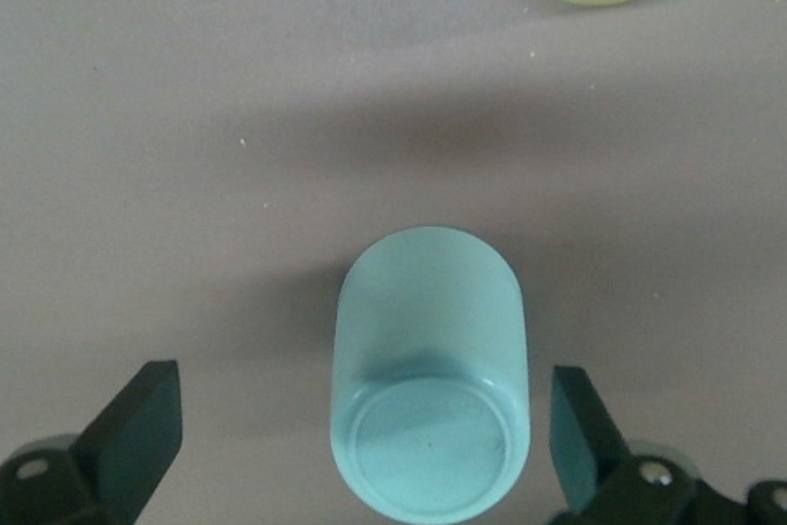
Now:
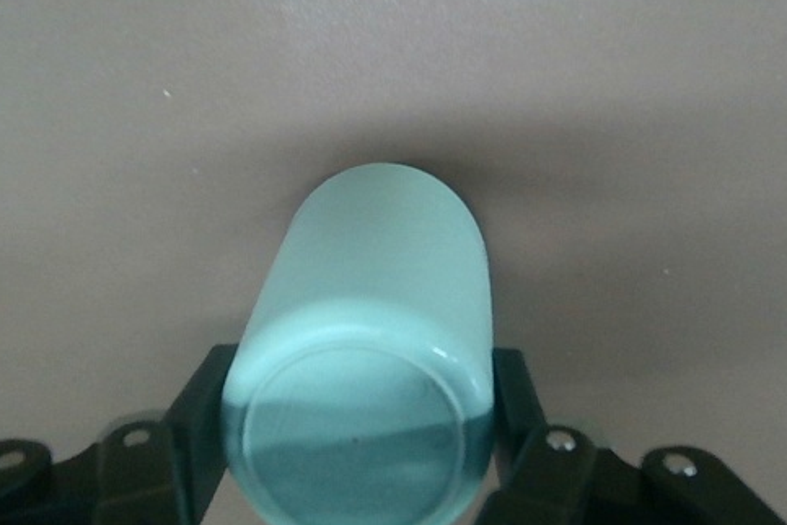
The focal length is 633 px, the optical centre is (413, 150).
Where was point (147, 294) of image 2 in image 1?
[221, 305]
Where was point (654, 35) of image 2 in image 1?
[652, 103]
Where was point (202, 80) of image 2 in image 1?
[273, 131]
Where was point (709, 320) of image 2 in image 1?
[690, 336]
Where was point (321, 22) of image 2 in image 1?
[375, 85]
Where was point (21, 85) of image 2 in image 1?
[119, 131]
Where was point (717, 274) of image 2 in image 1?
[698, 299]
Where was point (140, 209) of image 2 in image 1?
[218, 235]
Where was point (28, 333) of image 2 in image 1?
[120, 335]
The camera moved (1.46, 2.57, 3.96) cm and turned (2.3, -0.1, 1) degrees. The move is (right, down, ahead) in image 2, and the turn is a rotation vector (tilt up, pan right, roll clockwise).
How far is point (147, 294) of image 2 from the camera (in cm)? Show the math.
Match in image 1: (221, 305)
Lens distortion: small
With the camera's turn undone = (221, 305) rotated by (-2.3, 0.1, -1) degrees = (223, 335)
Disparity in x = 223 - 147 = 76 px
Pixels from centre = 223 - 413 = -190 px
Depth = (focal length * move right - pixels from centre * move ahead) / disparity = (633 * 1.46 - (-190) * 3.96) / 76 = (924.18 - (-752.4)) / 76 = 1676.58 / 76 = 22.1 cm
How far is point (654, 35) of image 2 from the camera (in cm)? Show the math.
Match in image 1: (652, 103)
Lens distortion: small
With the camera's turn undone = (652, 103) rotated by (-2.3, 0.1, -1) degrees = (652, 124)
Disparity in y = 124 - 35 = 89 px
Pixels from centre = 124 - 150 = -26 px
Depth = (focal length * move down - pixels from centre * move ahead) / disparity = (633 * 2.57 - (-26) * 3.96) / 89 = (1626.81 - (-102.96)) / 89 = 1729.77 / 89 = 19.4 cm
